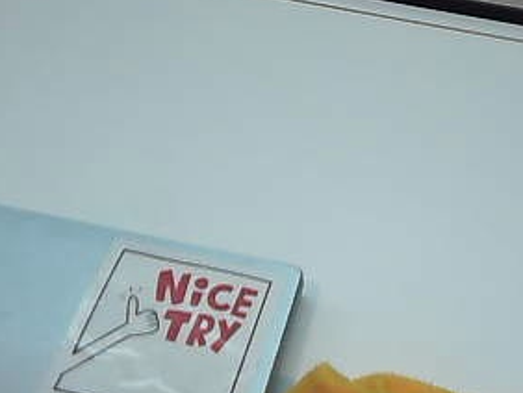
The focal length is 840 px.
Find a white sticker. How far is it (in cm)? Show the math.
Location: (164, 334)
Endpoints: (79, 316), (246, 354)
Span in the image = sqrt((246 - 79)^2 + (354 - 316)^2) = 171 px
True span: about 8.1 cm
Depth = focal length * true span / span in the image = 840 * 8.1 / 171 = 39.8 cm
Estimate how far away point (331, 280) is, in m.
0.432
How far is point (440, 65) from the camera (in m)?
0.517
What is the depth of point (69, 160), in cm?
47.2
